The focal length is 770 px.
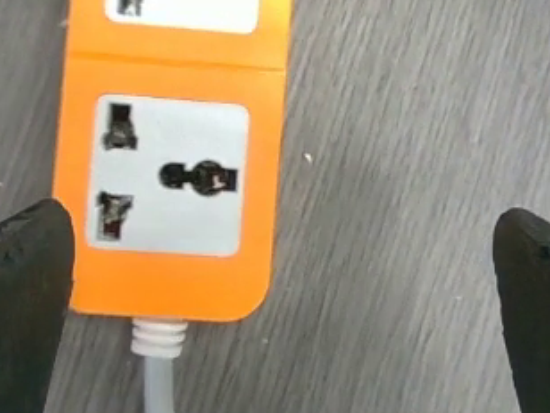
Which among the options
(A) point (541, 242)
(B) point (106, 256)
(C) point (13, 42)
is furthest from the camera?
(C) point (13, 42)

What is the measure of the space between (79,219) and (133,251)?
13 mm

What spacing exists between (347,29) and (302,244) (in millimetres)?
58

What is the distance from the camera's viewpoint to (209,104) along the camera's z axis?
170 millimetres

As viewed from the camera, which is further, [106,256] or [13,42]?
[13,42]

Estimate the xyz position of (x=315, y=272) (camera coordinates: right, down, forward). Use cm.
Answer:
(1.1, 1.7, 20.5)

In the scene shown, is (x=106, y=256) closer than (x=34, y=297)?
No

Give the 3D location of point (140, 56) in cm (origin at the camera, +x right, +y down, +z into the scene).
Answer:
(-3.0, -3.3, 16.8)

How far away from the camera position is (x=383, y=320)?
207mm

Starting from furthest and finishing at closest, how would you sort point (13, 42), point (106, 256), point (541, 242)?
point (13, 42)
point (106, 256)
point (541, 242)

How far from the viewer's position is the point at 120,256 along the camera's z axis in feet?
0.558

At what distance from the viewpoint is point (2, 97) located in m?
0.196

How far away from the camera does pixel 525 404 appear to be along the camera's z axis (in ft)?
0.431

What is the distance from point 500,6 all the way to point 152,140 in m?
0.103

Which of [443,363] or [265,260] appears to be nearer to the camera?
[265,260]

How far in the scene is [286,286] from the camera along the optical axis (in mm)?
204

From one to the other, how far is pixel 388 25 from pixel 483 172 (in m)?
0.047

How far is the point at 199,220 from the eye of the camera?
171mm

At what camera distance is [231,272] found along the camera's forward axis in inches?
6.76

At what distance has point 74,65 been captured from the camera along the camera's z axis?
0.167m

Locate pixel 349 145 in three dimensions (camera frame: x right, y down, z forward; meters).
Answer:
(0.020, -0.016, 0.203)

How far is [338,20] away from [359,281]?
6.9 centimetres

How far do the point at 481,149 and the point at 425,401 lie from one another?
0.068 metres
